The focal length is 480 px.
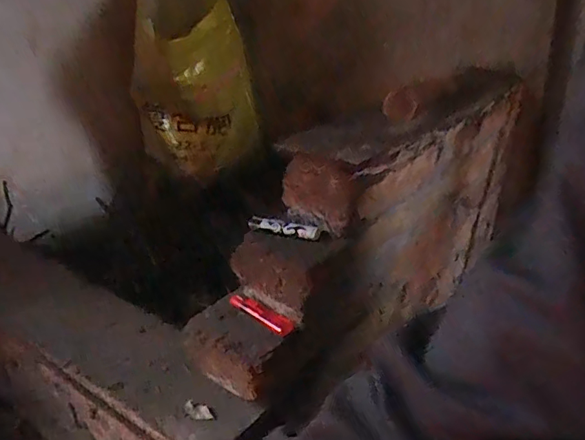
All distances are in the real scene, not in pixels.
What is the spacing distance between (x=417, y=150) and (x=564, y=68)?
54.6cm

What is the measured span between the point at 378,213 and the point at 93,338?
43.1cm

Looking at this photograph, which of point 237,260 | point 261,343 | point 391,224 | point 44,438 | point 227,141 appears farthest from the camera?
point 227,141

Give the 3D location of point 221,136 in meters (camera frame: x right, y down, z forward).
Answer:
(-0.168, -0.198, 1.137)

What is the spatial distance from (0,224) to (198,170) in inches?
17.88

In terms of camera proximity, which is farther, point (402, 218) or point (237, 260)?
point (402, 218)

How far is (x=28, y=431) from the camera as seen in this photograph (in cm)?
86.2

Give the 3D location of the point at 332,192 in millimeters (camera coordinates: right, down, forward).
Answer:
(44, -30, 534)

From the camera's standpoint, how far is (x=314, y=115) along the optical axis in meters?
1.148

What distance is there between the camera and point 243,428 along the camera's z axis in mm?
498

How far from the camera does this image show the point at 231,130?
115.9 cm

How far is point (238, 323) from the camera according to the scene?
1.692 feet

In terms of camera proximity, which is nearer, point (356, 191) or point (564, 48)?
point (356, 191)

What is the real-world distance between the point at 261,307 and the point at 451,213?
42.5 cm

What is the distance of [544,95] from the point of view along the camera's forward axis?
968mm

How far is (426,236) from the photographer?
0.742 m

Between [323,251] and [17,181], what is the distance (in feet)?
3.348

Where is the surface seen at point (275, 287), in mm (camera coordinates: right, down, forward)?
(-18, 72, 518)

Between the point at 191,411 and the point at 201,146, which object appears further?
the point at 201,146

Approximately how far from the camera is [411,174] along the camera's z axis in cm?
62.4

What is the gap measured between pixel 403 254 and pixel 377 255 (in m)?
0.083

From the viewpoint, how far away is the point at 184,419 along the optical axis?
1.681 feet

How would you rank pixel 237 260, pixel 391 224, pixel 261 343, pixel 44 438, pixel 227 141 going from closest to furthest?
1. pixel 261 343
2. pixel 237 260
3. pixel 391 224
4. pixel 44 438
5. pixel 227 141
